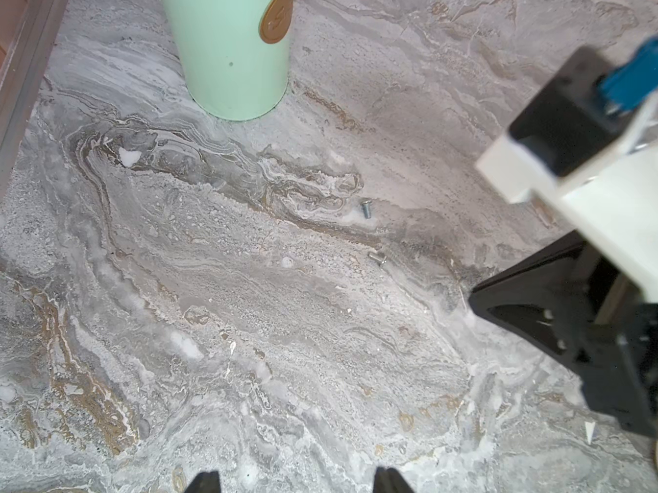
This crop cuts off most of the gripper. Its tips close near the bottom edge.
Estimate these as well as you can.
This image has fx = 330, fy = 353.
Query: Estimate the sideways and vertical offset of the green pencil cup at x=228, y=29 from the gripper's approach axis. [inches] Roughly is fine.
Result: You'd move 2 inches to the left and 6 inches up.
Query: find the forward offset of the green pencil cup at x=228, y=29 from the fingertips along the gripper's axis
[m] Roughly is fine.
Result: 0.24 metres or so.
